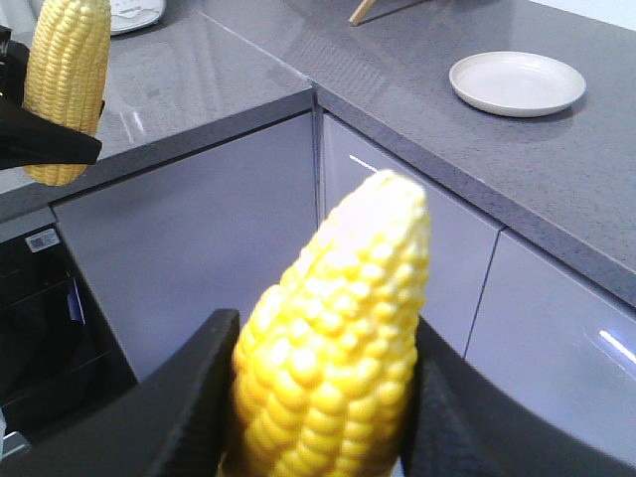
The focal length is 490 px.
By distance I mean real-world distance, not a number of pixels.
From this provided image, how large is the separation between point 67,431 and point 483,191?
0.606 m

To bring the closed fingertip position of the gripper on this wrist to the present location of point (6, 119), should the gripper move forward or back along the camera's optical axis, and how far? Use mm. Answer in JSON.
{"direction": "forward", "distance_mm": 169}

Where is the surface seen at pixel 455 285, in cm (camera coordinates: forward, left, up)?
(75.5, -21.0, -9.8)

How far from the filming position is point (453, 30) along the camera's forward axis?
1.009 metres

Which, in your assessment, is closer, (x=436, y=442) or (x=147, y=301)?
(x=436, y=442)

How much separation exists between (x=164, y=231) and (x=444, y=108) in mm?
513

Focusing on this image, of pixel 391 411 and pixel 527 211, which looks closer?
pixel 391 411

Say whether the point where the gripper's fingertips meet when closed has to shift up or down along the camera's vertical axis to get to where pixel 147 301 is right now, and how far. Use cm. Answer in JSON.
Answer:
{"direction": "down", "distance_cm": 12.6}

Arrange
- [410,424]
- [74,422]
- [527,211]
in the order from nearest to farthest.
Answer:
[410,424] < [527,211] < [74,422]

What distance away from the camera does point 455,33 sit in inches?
39.21

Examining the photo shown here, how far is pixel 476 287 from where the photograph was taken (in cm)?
71.9

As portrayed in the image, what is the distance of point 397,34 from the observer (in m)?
1.011

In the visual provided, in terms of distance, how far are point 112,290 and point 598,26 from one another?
105.7 centimetres

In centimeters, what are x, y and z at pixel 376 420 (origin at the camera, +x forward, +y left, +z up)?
(8.5, -1.0, -3.4)

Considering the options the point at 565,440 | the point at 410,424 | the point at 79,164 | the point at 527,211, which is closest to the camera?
the point at 565,440

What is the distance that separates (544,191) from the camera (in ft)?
2.004

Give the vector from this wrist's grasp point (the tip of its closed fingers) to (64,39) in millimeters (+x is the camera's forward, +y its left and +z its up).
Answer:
(168, 148, 137)

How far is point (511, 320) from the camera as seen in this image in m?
0.688

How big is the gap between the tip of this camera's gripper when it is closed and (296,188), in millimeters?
851

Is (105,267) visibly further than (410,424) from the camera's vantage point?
Yes

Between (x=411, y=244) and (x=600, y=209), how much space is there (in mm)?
608

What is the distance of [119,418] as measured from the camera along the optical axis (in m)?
0.071

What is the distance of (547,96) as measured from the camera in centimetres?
77.0

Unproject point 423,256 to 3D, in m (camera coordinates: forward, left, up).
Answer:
(0.089, -0.019, -0.006)

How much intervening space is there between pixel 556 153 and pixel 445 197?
0.157 meters

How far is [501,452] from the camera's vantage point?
6.4 centimetres

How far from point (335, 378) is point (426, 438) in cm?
2.1
